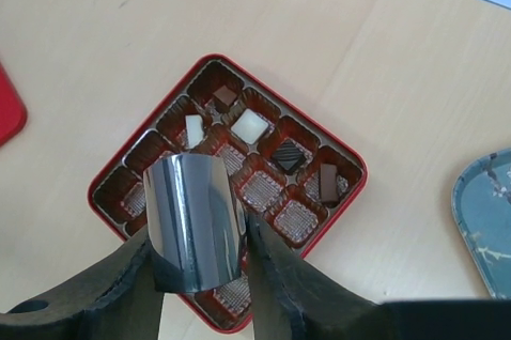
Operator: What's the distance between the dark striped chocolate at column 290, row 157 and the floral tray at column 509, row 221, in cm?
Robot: Best guess: 19.4 centimetres.
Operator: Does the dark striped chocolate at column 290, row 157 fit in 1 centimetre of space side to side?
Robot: No.
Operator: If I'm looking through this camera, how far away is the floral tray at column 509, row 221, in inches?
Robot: Somewhere near 14.0 inches.
